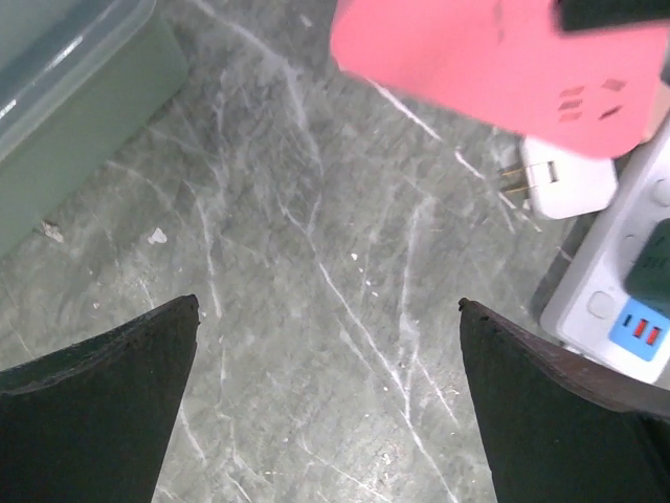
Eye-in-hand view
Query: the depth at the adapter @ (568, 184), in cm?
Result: about 29.5 centimeters
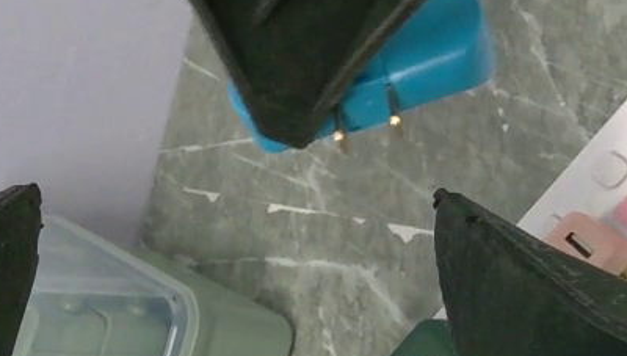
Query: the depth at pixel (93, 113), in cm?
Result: about 59.1 centimeters
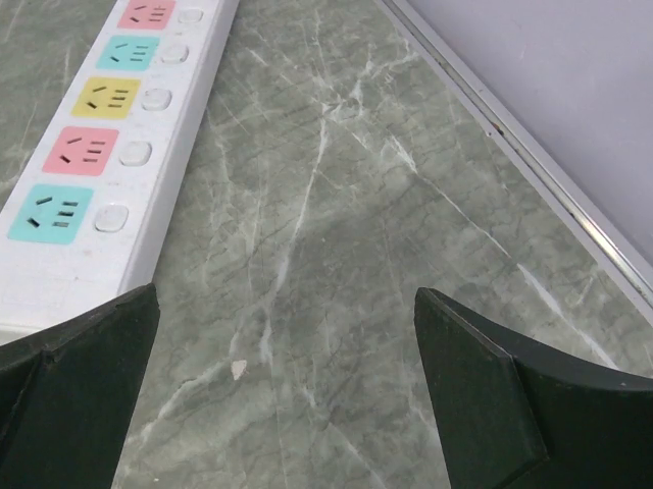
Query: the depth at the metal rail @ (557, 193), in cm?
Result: about 26.8 centimeters
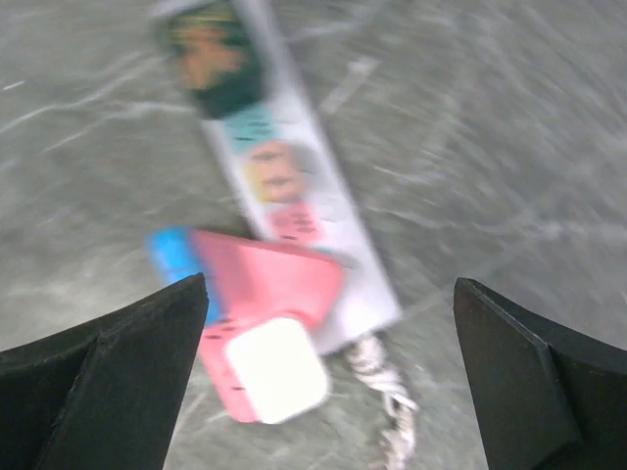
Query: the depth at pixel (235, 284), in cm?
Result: about 30.4 centimeters
